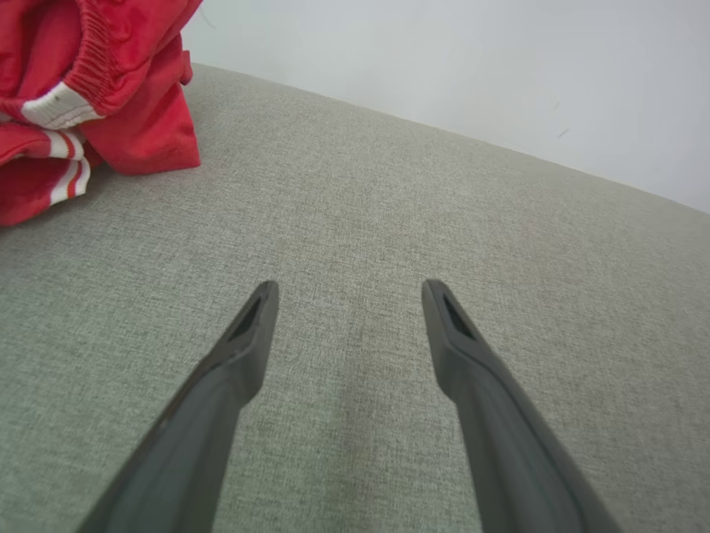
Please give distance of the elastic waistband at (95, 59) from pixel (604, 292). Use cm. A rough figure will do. 30
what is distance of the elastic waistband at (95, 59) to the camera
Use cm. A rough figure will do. 15
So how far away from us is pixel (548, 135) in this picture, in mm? 575
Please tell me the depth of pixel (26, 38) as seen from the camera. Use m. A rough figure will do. 0.15
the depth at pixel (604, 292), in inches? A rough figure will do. 9
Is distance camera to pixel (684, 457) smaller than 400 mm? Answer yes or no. Yes.
